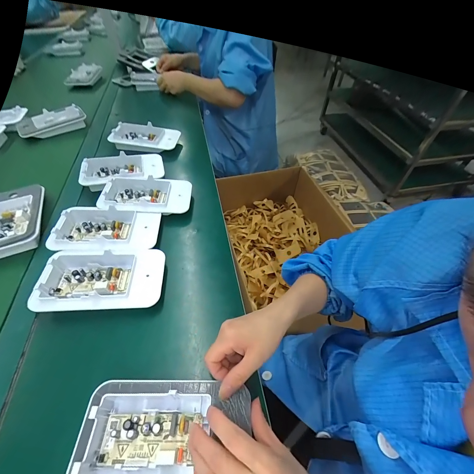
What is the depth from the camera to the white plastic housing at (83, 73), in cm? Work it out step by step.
Opposite edges: (65, 78), (101, 77)
Real size parallel to the image plane ≈ 14.8 cm
Size in pixels = √((101 - 65)² + (78 - 77)²) = 36 px
Focal length ≈ 230 px
Depth = focal length × real size / size in pixels = 230 × 14.8 / 36 = 94.6 cm
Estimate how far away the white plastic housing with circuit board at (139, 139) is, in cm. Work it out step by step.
Opposite edges: (110, 133), (179, 139)
Real size parallel to the image plane ≈ 18.6 cm
Size in pixels = √((179 - 110)² + (139 - 133)²) = 69 px
Depth = focal length × real size / size in pixels = 230 × 18.6 / 69 = 62.0 cm
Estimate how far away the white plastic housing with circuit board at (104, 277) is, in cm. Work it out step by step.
Opposite edges: (34, 286), (162, 283)
Real size parallel to the image plane ≈ 19.7 cm
Size in pixels = √((162 - 34)² + (286 - 283)²) = 128 px
Depth = focal length × real size / size in pixels = 230 × 19.7 / 128 = 35.4 cm
